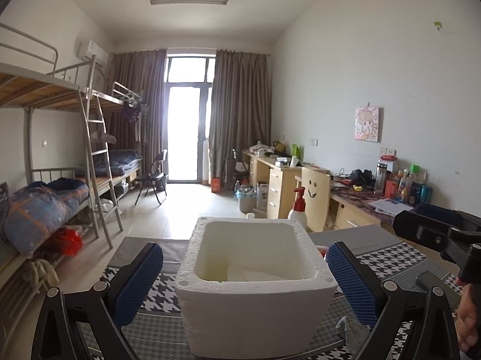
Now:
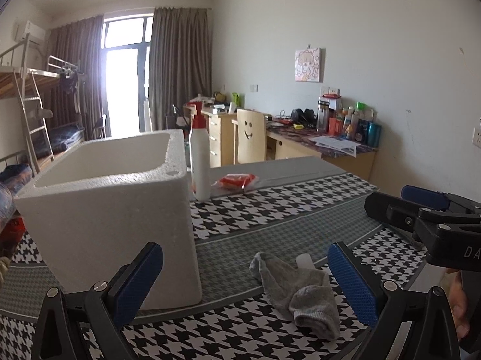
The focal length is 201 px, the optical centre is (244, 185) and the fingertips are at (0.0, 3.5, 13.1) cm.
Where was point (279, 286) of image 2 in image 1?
[356, 341]
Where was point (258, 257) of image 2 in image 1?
[345, 320]
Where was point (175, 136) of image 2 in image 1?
[300, 231]
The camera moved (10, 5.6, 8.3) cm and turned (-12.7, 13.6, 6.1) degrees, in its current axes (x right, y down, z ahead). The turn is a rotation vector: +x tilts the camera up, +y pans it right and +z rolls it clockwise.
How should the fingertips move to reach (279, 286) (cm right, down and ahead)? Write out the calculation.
In image 1: (356, 341)
Lens distortion: too large to triangulate
Depth by eye ≈ 21.6 cm
Right of the camera ≈ 4.1 cm
Down from the camera ≈ 12.1 cm
From the fingertips = (right, down, depth) − fingertips = (4.1, 12.1, 21.6) − (0.0, 3.5, 13.1) = (4.1, 8.6, 8.5) cm
If I closed now, would that point be between the fingertips? no
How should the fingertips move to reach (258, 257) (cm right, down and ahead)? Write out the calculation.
In image 1: (345, 320)
Lens distortion: too large to triangulate
Depth by eye ≈ 23.4 cm
Right of the camera ≈ 1.7 cm
Down from the camera ≈ 8.9 cm
From the fingertips = (right, down, depth) − fingertips = (1.7, 8.9, 23.4) − (0.0, 3.5, 13.1) = (1.7, 5.4, 10.3) cm
If I closed now, would that point be between the fingertips? no
